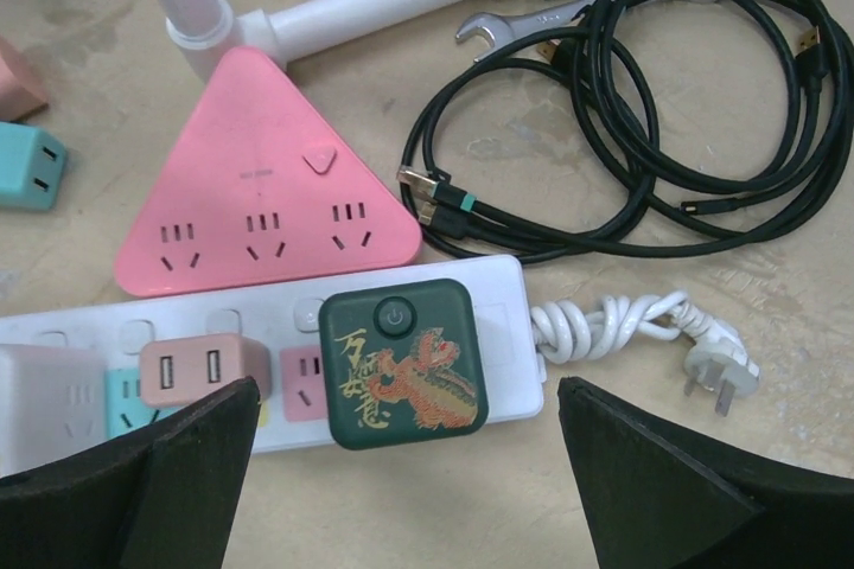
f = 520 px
Prompt: Mirror the photo across its vertical centre line. From the socket strip at (271, 311), which way is the dark green cube adapter at (400, 340) now, right or left?
Response: left

Prompt: If sunlight bounced off a mirror at the plug at (5, 159) and landed on the dark green cube adapter at (400, 340), which way in the frame would the reflected light travel, right or left?
Response: right

Prompt: To avoid crossing, the arm entering from the image's right edge should take which object, the plug at (5, 159) or the pink triangular power strip at (271, 210)?
Response: the pink triangular power strip

Prompt: Reading the picture upward from its lower edge, which comes last, the pink triangular power strip at (271, 210) or the socket strip at (271, 311)?
Response: the pink triangular power strip

